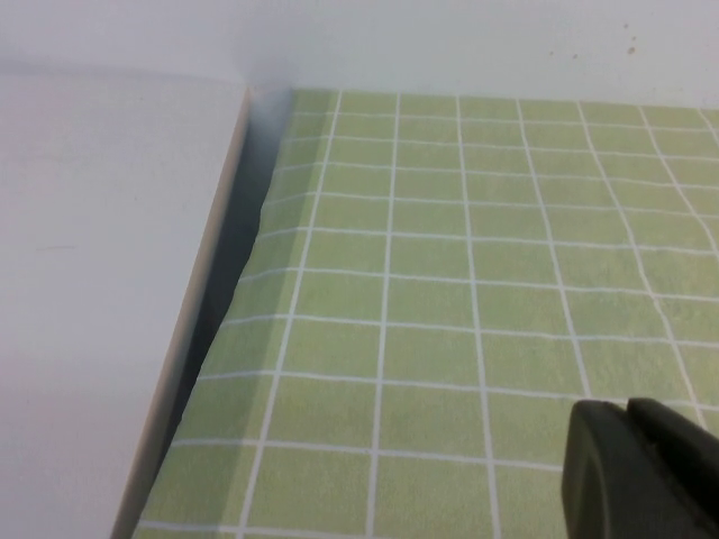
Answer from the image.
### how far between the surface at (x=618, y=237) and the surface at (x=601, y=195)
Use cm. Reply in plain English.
It's about 4.9 cm.

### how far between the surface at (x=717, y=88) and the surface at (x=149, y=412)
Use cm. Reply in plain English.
It's about 51.2 cm.

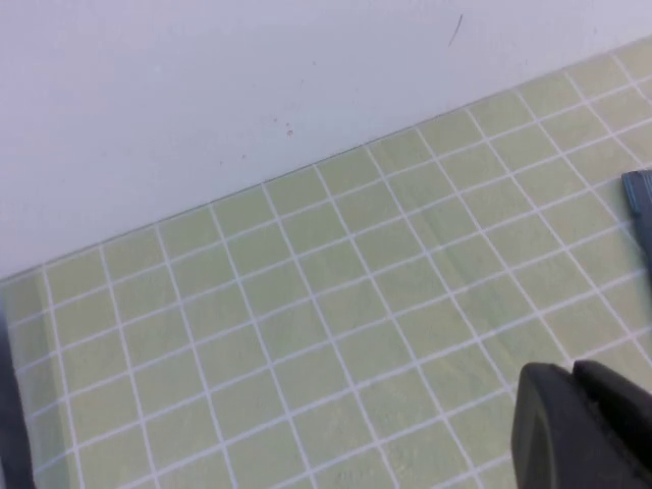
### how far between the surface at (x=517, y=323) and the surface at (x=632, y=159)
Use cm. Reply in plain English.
It's about 22.2 cm.

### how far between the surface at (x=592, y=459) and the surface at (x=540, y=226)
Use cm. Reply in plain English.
It's about 51.1 cm.

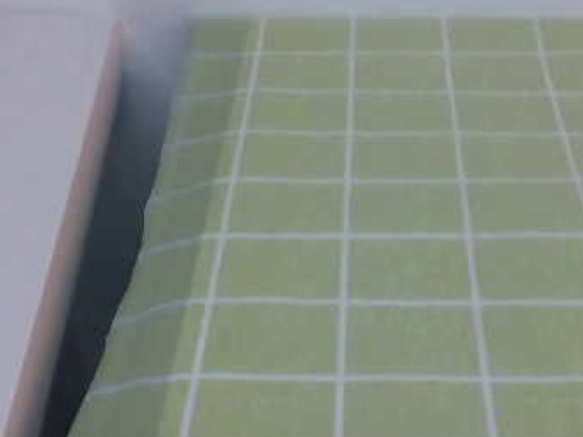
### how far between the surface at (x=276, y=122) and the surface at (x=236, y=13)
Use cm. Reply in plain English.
It's about 12.9 cm.

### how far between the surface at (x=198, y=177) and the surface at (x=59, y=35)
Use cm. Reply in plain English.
It's about 18.1 cm.

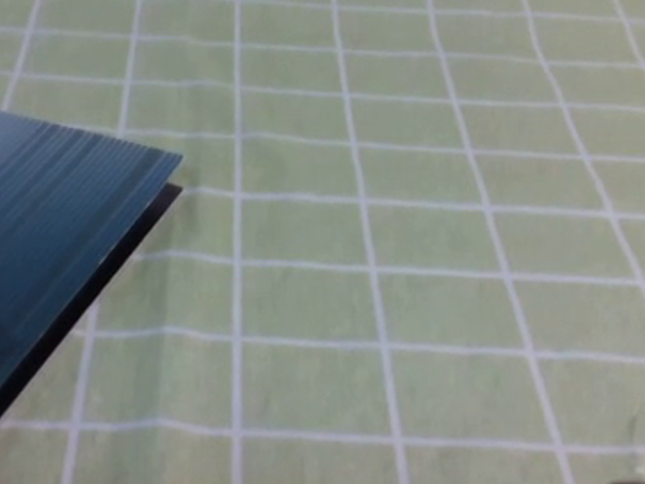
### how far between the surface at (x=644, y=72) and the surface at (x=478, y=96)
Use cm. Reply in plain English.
It's about 8.8 cm.

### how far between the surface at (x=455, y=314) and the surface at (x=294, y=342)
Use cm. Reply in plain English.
It's about 5.9 cm.

